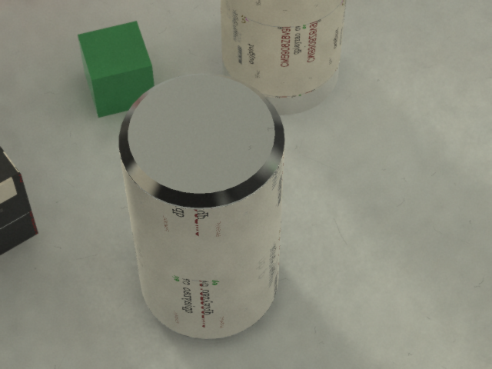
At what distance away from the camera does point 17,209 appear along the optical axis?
0.543 meters

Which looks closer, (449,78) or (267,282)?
(267,282)

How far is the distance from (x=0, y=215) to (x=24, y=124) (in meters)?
0.083

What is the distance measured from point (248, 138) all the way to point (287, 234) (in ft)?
0.417

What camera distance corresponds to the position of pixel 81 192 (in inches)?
22.97

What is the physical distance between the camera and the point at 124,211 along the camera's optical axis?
57.7cm

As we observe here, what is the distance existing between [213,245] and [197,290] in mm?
38

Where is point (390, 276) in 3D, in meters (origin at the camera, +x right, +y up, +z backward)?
(0.070, -0.044, -0.557)

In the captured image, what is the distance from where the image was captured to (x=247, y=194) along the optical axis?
44.2 centimetres

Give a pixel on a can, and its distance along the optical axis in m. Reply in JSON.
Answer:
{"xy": [204, 201], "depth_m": 0.438}

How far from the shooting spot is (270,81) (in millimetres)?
587

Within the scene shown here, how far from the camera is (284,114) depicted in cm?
61.0

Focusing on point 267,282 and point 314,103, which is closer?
point 267,282

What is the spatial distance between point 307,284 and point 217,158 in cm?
12.9

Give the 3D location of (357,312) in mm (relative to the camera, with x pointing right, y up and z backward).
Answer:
(53, -61, -546)

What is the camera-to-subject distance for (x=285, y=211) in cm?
57.7

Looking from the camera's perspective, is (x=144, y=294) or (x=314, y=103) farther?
(x=314, y=103)

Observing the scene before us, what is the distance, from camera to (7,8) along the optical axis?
0.653m
